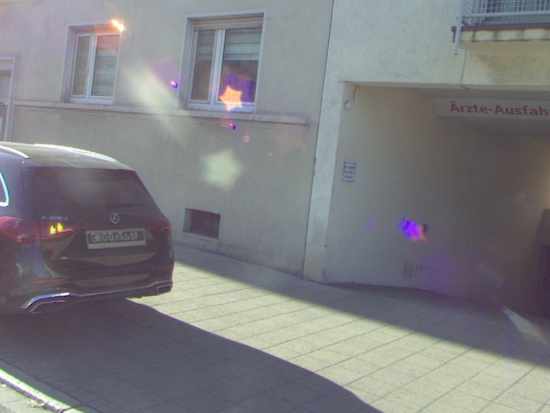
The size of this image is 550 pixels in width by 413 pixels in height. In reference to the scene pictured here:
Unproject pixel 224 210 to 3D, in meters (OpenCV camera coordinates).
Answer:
(-0.75, 0.05, 9.23)

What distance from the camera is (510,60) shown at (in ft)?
22.1

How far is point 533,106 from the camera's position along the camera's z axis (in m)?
9.15

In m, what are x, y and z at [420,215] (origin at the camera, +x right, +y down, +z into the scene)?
(2.45, 0.14, 10.26)

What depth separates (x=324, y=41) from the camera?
8.15 meters

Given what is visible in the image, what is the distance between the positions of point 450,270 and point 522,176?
4.39 meters

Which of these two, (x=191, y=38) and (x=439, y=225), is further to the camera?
(x=439, y=225)

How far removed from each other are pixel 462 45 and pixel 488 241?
7430 millimetres

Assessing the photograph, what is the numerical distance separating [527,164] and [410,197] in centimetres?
642

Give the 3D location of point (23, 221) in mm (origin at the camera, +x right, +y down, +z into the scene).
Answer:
(-1820, 97, 4524)

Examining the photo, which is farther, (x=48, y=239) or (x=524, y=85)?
(x=524, y=85)

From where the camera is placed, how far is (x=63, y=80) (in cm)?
1191

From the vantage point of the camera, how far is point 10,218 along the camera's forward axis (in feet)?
15.1

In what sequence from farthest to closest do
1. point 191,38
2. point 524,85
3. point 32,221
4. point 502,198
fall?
point 502,198 > point 191,38 > point 524,85 > point 32,221

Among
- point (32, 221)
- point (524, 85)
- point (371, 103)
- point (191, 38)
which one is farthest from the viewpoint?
point (191, 38)

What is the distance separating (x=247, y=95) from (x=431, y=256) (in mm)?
4311

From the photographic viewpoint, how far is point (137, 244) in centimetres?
520

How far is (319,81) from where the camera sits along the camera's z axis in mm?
8238

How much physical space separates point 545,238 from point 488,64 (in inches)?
437

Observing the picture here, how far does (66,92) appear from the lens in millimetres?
11963

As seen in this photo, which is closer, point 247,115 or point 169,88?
point 247,115

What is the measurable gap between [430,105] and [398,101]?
43.1 inches

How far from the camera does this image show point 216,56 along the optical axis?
964cm
